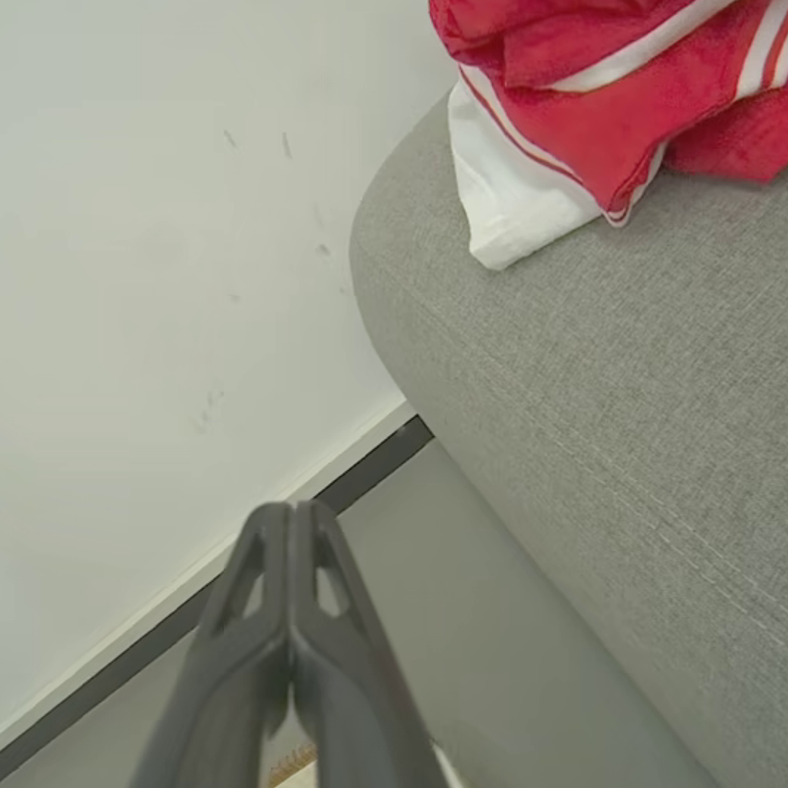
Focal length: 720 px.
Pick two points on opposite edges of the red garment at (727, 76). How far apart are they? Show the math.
Actual size ~ 5.3 cm
Edges: (710, 21), (759, 178)
Size in the image = sqrt((759 - 710)**2 + (178 - 21)**2) = 164 px
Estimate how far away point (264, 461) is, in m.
0.769
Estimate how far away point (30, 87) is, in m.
0.542
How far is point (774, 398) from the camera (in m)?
0.208
